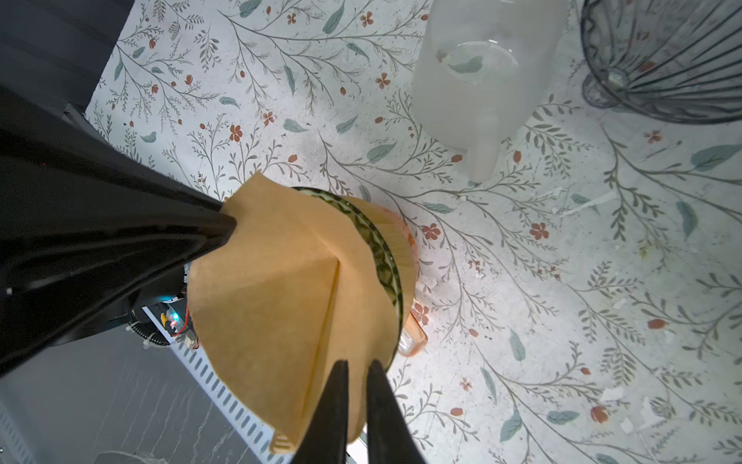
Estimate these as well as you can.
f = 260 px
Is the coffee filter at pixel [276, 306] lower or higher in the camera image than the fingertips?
In the camera image, the coffee filter at pixel [276, 306] appears higher than the fingertips.
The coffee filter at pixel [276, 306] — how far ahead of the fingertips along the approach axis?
Close to 43 millimetres.
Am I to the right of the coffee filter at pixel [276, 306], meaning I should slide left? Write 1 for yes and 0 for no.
1
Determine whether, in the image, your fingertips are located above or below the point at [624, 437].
The fingertips appear above the point at [624, 437] in the image.
